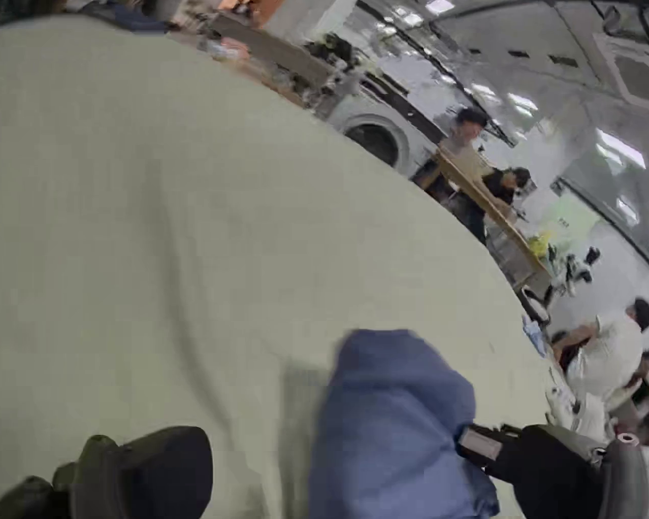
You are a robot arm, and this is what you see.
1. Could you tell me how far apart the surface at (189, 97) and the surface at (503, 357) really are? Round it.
Looks like 78 cm.
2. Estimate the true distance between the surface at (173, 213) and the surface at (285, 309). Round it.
roughly 13 cm
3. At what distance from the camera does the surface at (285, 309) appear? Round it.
Maybe 24 cm.
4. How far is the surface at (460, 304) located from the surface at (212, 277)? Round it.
46 cm
